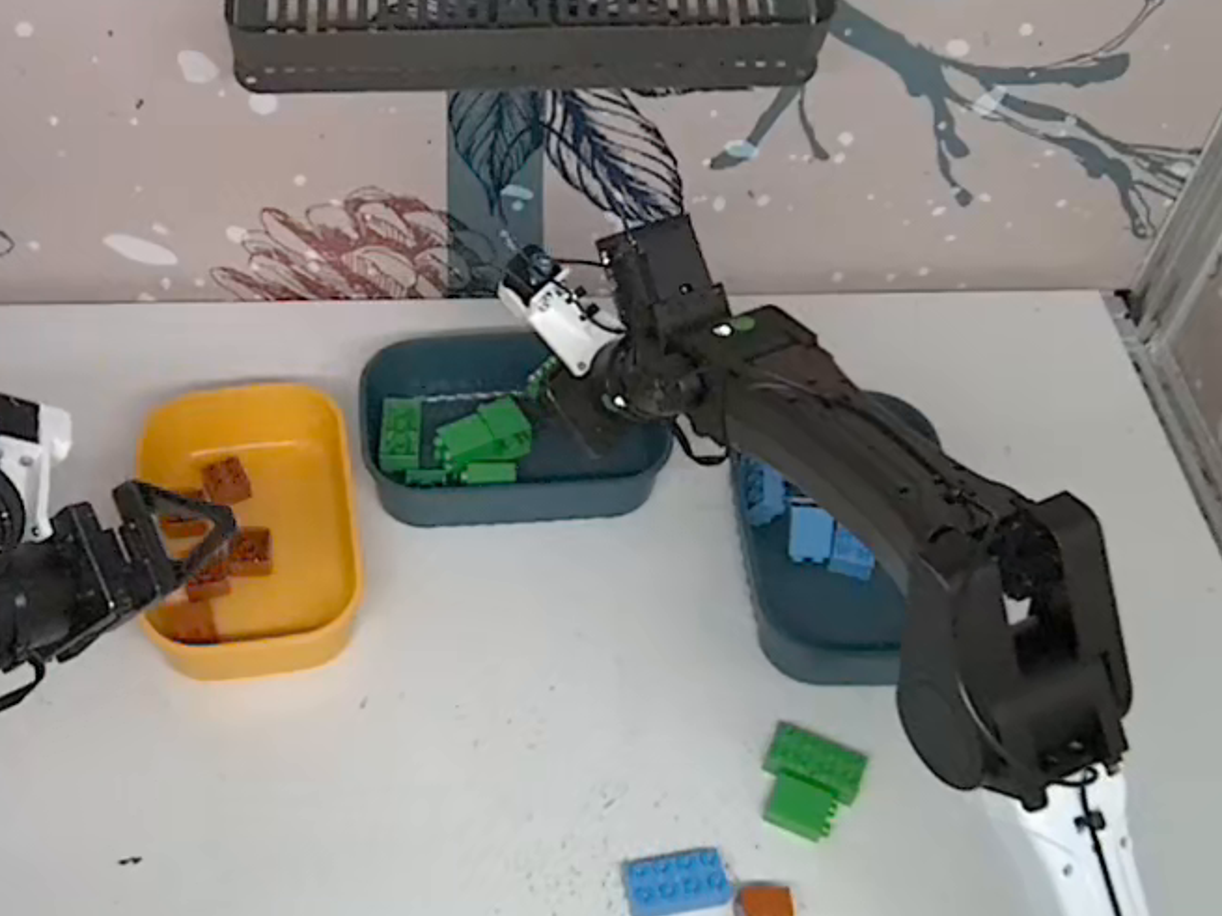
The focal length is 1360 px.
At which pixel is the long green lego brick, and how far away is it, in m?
(402, 416), 1.144 m
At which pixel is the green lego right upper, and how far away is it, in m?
(812, 758), 0.942 m
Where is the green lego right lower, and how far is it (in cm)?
(797, 806), 92.6 cm
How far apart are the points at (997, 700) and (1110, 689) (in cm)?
6.1
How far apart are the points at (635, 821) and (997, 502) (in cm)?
38.4
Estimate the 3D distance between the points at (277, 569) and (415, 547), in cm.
11.2
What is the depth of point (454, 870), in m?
0.909
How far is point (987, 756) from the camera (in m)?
0.637
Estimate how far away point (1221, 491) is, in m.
1.180
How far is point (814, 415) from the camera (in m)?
0.738
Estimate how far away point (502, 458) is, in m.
1.124
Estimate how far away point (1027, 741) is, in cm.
63.1
